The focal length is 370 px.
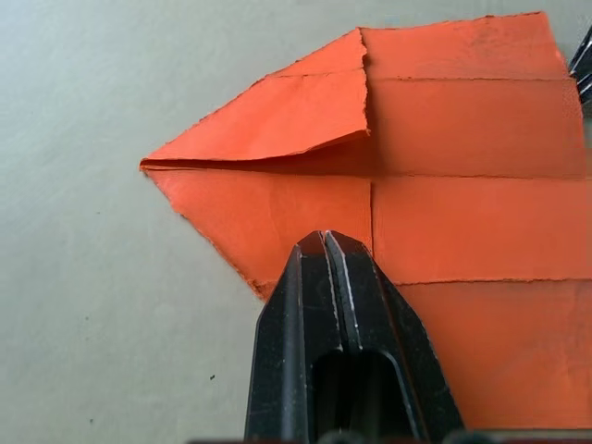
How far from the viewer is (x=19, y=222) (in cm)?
11.1

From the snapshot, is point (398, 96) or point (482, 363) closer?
point (482, 363)

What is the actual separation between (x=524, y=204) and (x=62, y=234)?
0.138 m

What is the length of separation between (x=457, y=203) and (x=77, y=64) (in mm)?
153

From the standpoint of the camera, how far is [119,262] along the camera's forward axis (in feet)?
0.342

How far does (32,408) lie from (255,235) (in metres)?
0.069

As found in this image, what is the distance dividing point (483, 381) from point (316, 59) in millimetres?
119

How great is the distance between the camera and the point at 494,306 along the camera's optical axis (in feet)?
0.302

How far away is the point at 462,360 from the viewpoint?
0.086m

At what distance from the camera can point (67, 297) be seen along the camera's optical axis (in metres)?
0.099

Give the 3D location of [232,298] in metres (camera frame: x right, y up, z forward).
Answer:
(-0.017, -0.021, 0.098)

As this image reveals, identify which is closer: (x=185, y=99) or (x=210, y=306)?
(x=210, y=306)

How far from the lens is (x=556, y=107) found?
12.1cm

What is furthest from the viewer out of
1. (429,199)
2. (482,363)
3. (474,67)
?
(474,67)

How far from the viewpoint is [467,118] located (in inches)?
4.76

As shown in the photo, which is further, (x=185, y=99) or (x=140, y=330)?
(x=185, y=99)

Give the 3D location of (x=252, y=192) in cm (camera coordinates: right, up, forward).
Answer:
(-1.3, 0.9, 11.2)

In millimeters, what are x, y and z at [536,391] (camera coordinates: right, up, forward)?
(56, -39, 83)

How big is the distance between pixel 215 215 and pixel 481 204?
79 millimetres

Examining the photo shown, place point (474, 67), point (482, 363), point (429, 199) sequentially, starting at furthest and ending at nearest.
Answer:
1. point (474, 67)
2. point (429, 199)
3. point (482, 363)

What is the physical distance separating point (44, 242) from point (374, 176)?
10.1 cm

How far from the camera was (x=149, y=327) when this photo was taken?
0.095m

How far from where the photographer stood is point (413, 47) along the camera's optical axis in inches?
5.39
